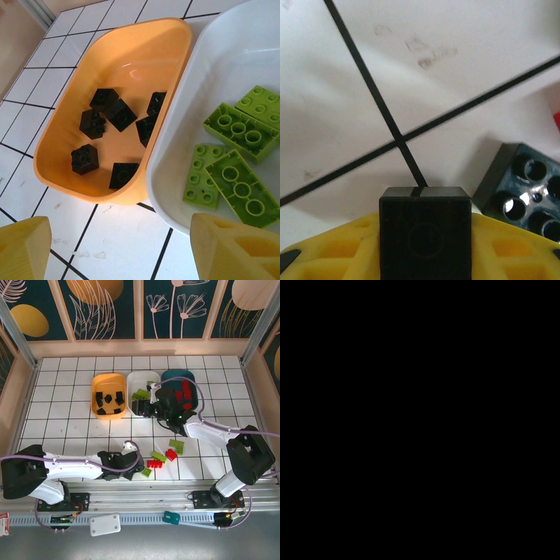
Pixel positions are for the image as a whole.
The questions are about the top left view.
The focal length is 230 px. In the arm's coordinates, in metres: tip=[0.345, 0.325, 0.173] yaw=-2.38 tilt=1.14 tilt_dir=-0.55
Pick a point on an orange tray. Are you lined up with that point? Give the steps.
Orange tray: pixel (120, 64)
Where the gripper would land if it went straight down: (203, 267)
Gap right in the picture ~ -0.061 m
Gap up in the picture ~ 0.294 m
Picture right, in the arm's axes = (cos(yaw), sin(yaw)) = (cos(-2.38), sin(-2.38)) = (-0.724, -0.690)
Picture up, in the arm's axes = (-sin(yaw), cos(yaw)) = (0.690, -0.724)
Move = gap right * picture right + gap up * picture up = -0.061 * (-0.724, -0.690) + 0.294 * (0.690, -0.724) = (0.247, -0.171) m
Target = tip + move = (0.345, 0.325) + (0.247, -0.171) = (0.592, 0.154) m
Distance to move = sqrt(0.247**2 + (-0.171)**2) = 0.300 m
Lined up (within 0.02 m)? 0.300 >= 0.02, so no
